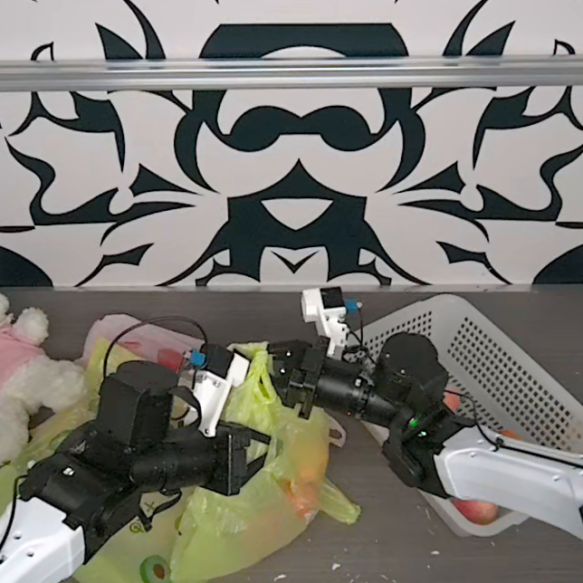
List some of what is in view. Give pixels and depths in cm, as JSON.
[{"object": "white plush bear pink shirt", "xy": [2, 365], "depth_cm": 100.4}]
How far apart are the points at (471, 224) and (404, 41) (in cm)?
35.6
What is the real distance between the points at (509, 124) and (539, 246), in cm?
25.4
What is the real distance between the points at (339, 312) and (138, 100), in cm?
47.1
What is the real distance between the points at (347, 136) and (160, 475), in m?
0.64
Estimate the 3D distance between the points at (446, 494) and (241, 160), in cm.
63.7
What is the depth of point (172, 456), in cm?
64.7
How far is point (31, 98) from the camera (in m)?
0.99
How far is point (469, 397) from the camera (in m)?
1.08
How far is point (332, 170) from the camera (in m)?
1.09
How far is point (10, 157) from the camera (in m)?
1.06
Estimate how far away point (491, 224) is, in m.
1.17
